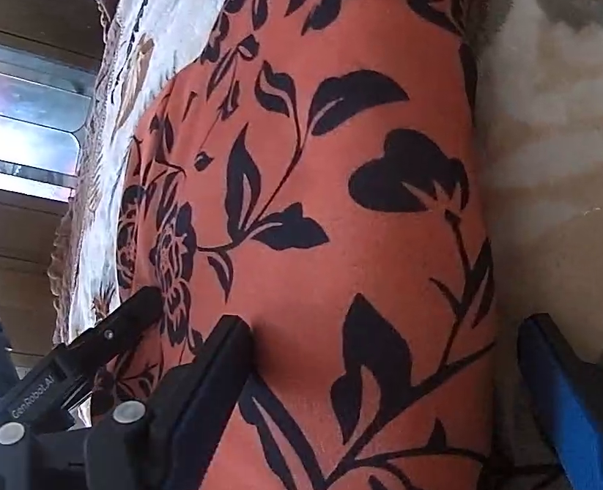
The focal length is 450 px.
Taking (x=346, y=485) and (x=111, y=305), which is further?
(x=111, y=305)

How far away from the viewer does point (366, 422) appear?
0.098 meters

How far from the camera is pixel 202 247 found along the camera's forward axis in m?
0.169

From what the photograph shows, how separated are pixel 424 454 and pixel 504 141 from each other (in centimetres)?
9.0

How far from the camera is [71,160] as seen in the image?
103.8cm

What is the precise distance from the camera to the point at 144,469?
0.072 m

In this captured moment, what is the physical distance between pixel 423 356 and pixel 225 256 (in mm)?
79

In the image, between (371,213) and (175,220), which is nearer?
(371,213)

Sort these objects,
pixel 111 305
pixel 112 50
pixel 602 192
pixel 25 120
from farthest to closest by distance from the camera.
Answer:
pixel 25 120 → pixel 112 50 → pixel 111 305 → pixel 602 192

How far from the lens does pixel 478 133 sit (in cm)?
12.8

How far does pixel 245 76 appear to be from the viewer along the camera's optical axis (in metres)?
0.164

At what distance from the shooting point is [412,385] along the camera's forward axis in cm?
9.6

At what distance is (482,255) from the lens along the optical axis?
0.103m

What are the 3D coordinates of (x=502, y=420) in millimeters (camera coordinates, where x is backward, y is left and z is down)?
(-110, -54, 51)

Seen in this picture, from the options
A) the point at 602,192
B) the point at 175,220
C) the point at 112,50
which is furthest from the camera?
the point at 112,50

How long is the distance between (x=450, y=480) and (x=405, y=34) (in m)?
0.116

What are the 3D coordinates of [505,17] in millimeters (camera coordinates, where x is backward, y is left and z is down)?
(-123, -65, -75)

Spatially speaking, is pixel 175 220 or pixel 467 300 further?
pixel 175 220

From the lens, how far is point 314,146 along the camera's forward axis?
12.0 cm

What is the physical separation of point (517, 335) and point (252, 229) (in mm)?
83

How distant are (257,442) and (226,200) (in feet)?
0.268

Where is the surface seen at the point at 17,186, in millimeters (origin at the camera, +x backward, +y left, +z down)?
(-941, 706, -119)
